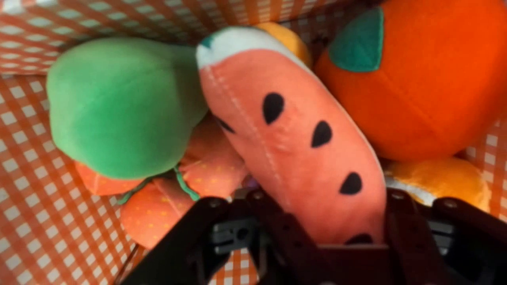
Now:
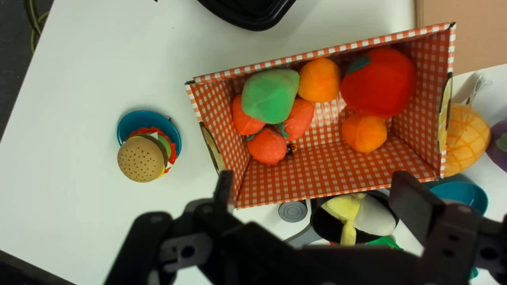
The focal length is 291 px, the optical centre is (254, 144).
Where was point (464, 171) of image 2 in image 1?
out of view
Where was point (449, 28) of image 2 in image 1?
out of view
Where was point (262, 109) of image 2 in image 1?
[77, 141]
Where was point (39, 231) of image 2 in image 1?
out of view
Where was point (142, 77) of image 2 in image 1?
out of view
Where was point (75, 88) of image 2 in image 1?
out of view
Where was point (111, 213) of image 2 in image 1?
out of view
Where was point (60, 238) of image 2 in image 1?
out of view
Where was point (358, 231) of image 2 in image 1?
out of view
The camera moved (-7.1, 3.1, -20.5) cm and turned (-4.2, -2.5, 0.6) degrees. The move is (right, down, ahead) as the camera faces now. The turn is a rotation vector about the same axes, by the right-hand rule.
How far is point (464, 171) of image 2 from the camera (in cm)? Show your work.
In image 1: out of view, so can't triangulate
Depth: about 44.8 cm
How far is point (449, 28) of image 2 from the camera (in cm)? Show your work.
In image 1: out of view, so can't triangulate
Depth: about 27.0 cm
